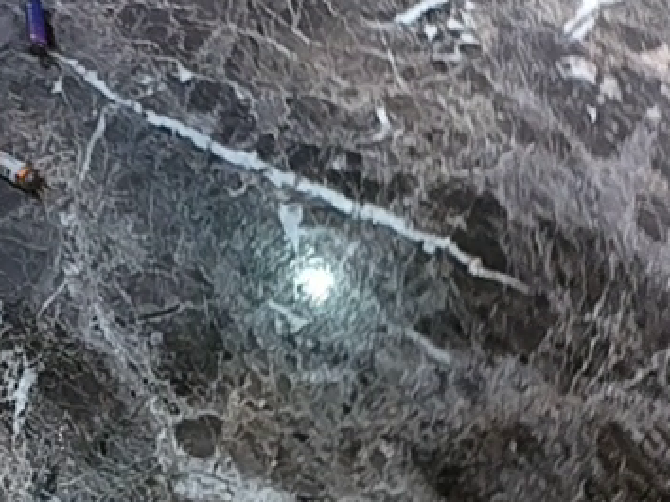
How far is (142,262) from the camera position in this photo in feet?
0.80

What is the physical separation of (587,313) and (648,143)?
0.07 m

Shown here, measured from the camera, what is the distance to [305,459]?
20.0 centimetres

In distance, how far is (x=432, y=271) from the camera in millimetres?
219

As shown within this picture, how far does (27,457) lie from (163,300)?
81 millimetres

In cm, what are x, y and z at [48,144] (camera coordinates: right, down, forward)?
(-13.3, -5.2, 28.1)

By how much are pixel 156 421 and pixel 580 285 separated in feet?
0.50

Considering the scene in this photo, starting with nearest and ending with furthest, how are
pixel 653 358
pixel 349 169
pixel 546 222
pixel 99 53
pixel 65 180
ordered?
1. pixel 653 358
2. pixel 546 222
3. pixel 349 169
4. pixel 65 180
5. pixel 99 53

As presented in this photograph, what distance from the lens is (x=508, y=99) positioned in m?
0.24

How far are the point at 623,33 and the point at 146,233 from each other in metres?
0.21

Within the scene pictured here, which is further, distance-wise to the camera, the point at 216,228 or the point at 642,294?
the point at 216,228

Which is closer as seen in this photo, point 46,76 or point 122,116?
point 122,116

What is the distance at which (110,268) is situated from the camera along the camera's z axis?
0.24 meters

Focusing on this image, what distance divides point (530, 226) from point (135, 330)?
5.79 inches

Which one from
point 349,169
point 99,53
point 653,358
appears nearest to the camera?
point 653,358

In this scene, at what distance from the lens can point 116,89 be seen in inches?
11.27

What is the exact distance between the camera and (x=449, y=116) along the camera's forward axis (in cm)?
24.4

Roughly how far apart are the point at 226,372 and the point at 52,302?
3.30 inches

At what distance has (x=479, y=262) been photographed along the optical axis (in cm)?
21.7

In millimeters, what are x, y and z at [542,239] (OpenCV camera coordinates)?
(71, -5, 216)

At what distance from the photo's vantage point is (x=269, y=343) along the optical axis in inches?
8.62

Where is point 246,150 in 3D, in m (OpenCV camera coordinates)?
(-0.035, -0.040, 0.255)
